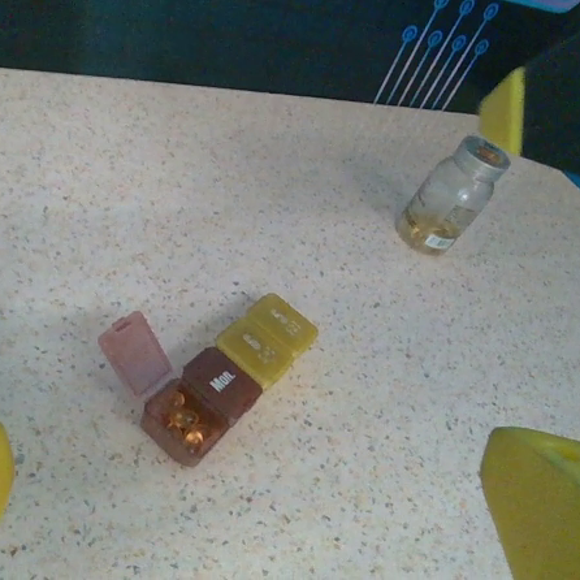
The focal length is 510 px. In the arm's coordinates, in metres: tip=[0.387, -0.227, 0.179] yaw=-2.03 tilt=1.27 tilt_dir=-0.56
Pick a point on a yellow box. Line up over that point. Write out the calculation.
Yellow box: at (268, 338)
Spot straight below the gripper: below the picture
Gap right in the picture ≈ 0.059 m
Gap up in the picture ≈ 0.137 m
Picture right, in the arm's axes = (cos(yaw), sin(yaw)) = (cos(-2.03), sin(-2.03)) = (-0.443, -0.896)
Picture up, in the arm's axes = (-sin(yaw), cos(yaw)) = (0.896, -0.443)
Move = gap right * picture right + gap up * picture up = 0.059 * (-0.443, -0.896) + 0.137 * (0.896, -0.443) = (0.097, -0.114) m
Target = tip + move = (0.387, -0.227) + (0.097, -0.114) = (0.484, -0.341) m
Length of the move = sqrt(0.097^2 + (-0.114)^2) = 0.150 m
Lined up before moving (within 0.02 m)? 0.150 >= 0.02, so no
